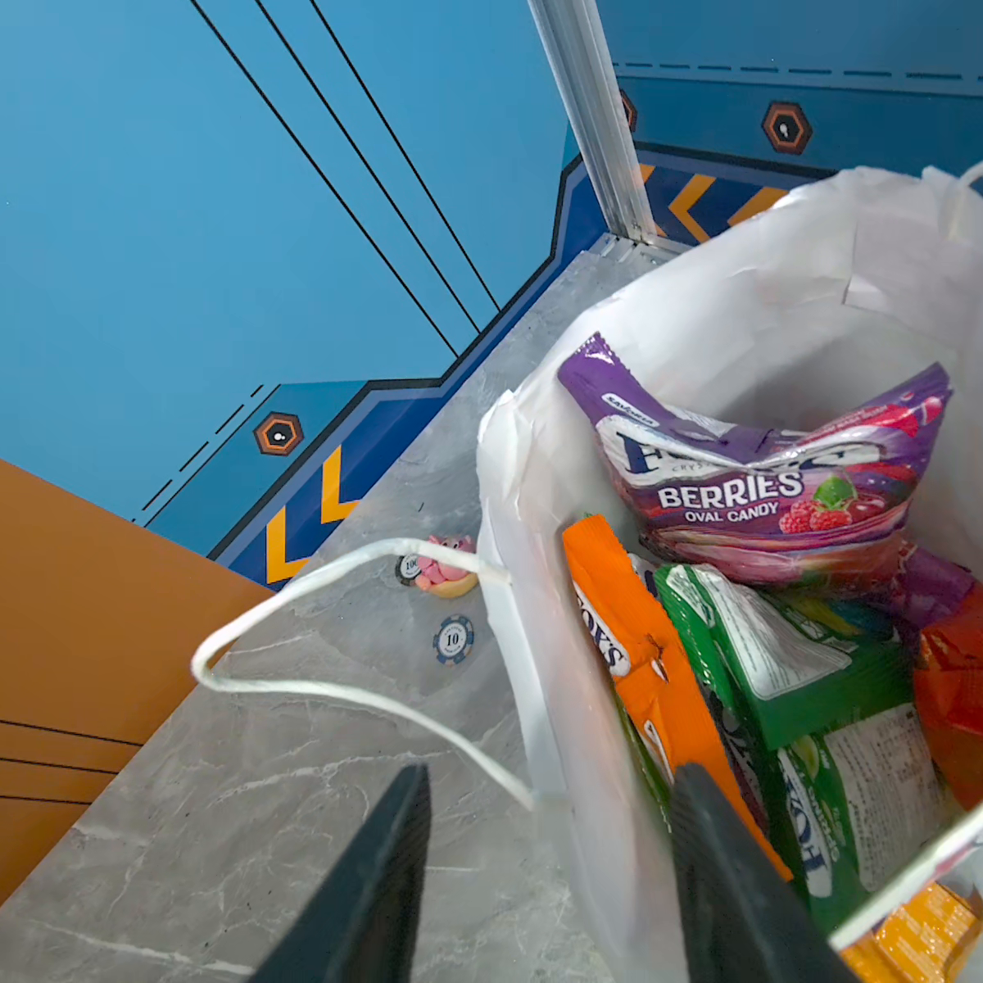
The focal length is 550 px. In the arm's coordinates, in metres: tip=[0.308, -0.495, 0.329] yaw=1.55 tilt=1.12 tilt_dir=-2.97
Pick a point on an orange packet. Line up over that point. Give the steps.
Orange packet: at (642, 672)
Going straight down, the gripper lands at: (733, 867)
Gap right in the picture ≈ 0.000 m
Gap up in the picture ≈ 0.048 m
Picture right, in the arm's axes = (cos(yaw), sin(yaw)) = (cos(1.55), sin(1.55)) = (0.021, 1.000)
Picture up, in the arm's axes = (-sin(yaw), cos(yaw)) = (-1.000, 0.021)
Move = gap right × picture right + gap up × picture up = 0.000 × (0.021, 1.000) + 0.048 × (-1.000, 0.021) = (-0.048, 0.001) m
Target = tip + move = (0.308, -0.495) + (-0.048, 0.001) = (0.260, -0.494) m
Distance to move = √((-0.048)² + 0.001²) = 0.048 m
Already lined up (within 0.02 m)? 0.048 ≥ 0.02, so no
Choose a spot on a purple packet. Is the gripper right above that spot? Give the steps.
Purple packet: at (763, 476)
Going straight down, the gripper lands at: (733, 867)
Gap right in the picture ≈ 0.053 m
Gap up in the picture ≈ 0.096 m
Picture right, in the arm's axes = (cos(yaw), sin(yaw)) = (cos(1.55), sin(1.55)) = (0.021, 1.000)
Picture up, in the arm's axes = (-sin(yaw), cos(yaw)) = (-1.000, 0.021)
Move = gap right × picture right + gap up × picture up = 0.053 × (0.021, 1.000) + 0.096 × (-1.000, 0.021) = (-0.095, 0.055) m
Target = tip + move = (0.308, -0.495) + (-0.095, 0.055) = (0.213, -0.440) m
Distance to move = √((-0.095)² + 0.055²) = 0.110 m
Lined up (within 0.02 m)? 0.110 ≥ 0.02, so no
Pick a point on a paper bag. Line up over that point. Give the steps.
Paper bag: at (804, 281)
Going straight down, the gripper lands at: (733, 867)
Gap right in the picture ≈ 0.088 m
Gap up in the picture ≈ 0.181 m
Picture right, in the arm's axes = (cos(yaw), sin(yaw)) = (cos(1.55), sin(1.55)) = (0.021, 1.000)
Picture up, in the arm's axes = (-sin(yaw), cos(yaw)) = (-1.000, 0.021)
Move = gap right × picture right + gap up × picture up = 0.088 × (0.021, 1.000) + 0.181 × (-1.000, 0.021) = (-0.179, 0.092) m
Target = tip + move = (0.308, -0.495) + (-0.179, 0.092) = (0.129, -0.403) m
Distance to move = √((-0.179)² + 0.092²) = 0.201 m
Already lined up (within 0.02 m)? 0.201 ≥ 0.02, so no
